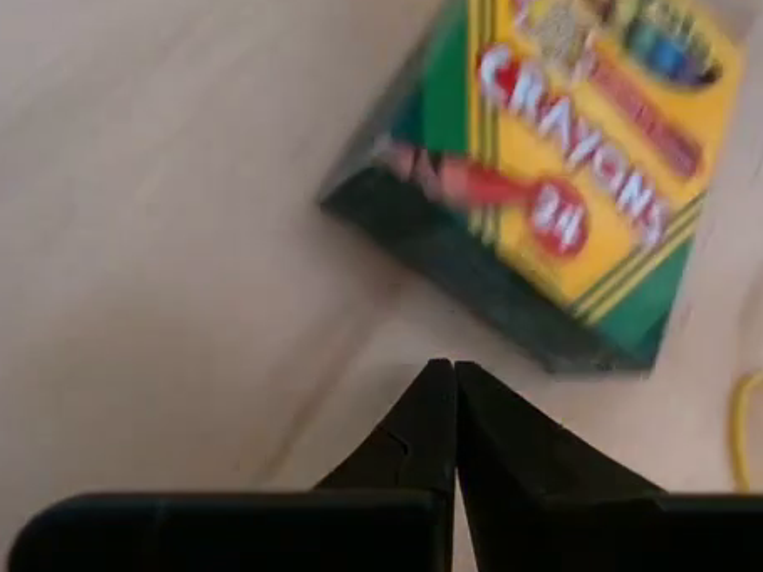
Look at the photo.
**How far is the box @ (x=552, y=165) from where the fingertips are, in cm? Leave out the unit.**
4.7

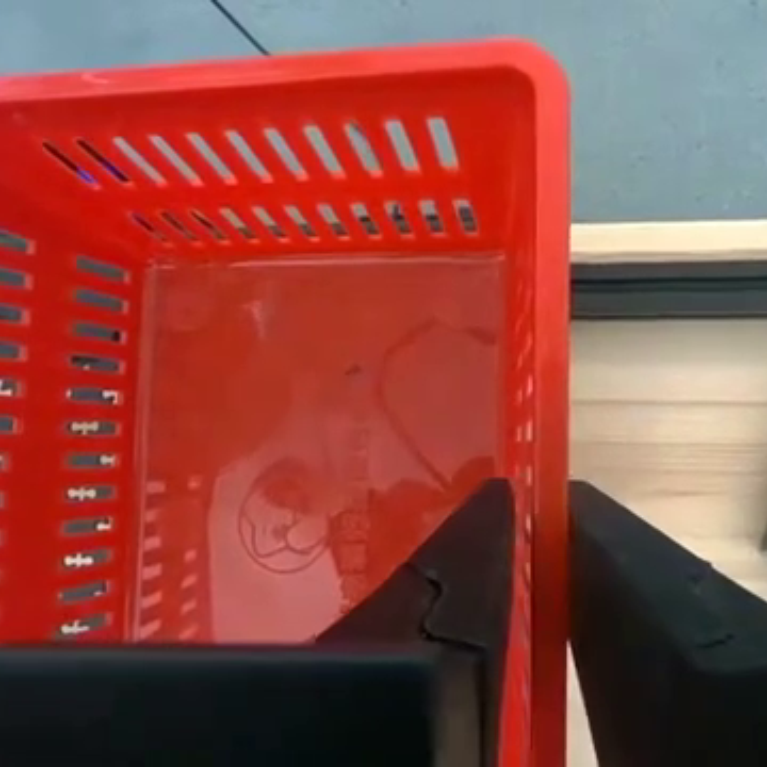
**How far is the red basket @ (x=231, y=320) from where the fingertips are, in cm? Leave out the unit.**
9.7

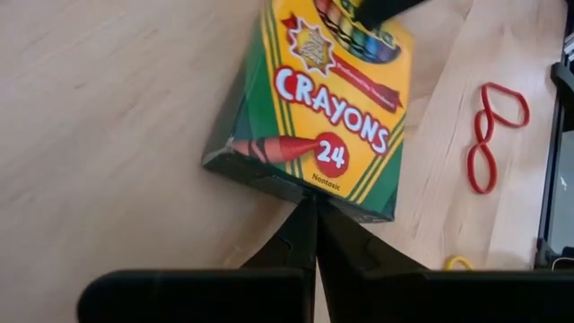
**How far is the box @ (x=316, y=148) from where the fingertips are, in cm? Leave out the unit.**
2.7

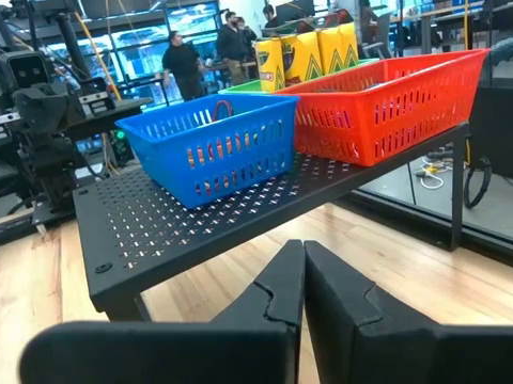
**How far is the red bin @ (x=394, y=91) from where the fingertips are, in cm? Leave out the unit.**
16.2

